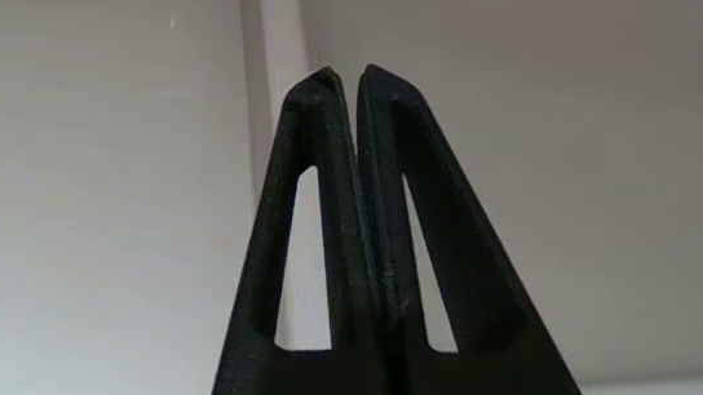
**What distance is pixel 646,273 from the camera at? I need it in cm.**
Around 41.4 centimetres.

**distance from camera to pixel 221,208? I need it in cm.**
Around 32.3 centimetres.

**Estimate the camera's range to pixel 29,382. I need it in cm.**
Around 27.0 centimetres.

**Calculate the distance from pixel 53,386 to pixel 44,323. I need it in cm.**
Around 2.4 centimetres.

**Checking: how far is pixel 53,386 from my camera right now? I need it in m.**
Around 0.270 metres.

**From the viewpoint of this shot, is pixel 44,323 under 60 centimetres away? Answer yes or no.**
Yes.

